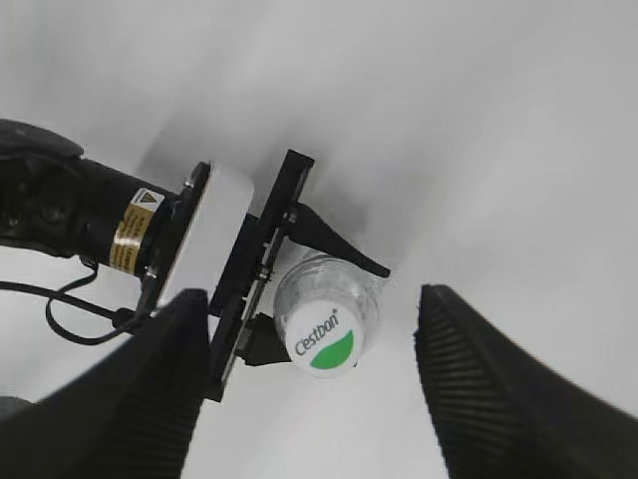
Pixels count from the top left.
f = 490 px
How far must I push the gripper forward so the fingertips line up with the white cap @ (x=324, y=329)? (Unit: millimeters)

71 millimeters.

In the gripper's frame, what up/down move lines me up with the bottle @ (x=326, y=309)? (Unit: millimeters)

Down 49 millimeters.

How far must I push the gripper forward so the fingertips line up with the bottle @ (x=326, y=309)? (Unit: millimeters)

76 millimeters.

